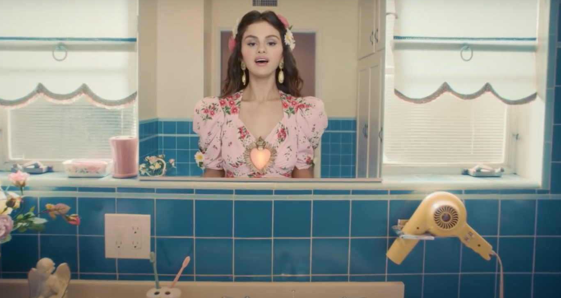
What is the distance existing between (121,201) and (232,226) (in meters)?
0.30

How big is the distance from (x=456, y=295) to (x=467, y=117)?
484 mm

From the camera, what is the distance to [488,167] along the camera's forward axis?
1.25m

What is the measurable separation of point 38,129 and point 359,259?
0.97 metres

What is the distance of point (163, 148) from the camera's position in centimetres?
115

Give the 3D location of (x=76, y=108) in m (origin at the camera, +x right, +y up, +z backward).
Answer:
(-0.58, 0.11, -1.23)

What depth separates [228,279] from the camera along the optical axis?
115 cm

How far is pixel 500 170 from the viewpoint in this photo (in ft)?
4.07

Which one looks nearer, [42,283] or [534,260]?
[42,283]

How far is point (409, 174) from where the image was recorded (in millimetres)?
1215

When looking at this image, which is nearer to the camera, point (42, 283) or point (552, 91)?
point (42, 283)

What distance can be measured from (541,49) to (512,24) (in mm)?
100

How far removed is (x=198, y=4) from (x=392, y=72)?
0.53m

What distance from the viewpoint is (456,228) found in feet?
3.60

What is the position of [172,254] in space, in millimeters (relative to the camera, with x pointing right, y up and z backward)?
(-283, -277, -1146)

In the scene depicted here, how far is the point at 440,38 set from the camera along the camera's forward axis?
119 centimetres

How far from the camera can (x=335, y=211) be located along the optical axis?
1.16 meters

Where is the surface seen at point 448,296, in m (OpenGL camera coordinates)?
(0.45, -0.40, -1.19)

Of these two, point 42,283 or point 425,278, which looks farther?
point 425,278

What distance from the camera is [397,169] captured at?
1.21m

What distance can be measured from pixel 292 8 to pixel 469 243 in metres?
0.74
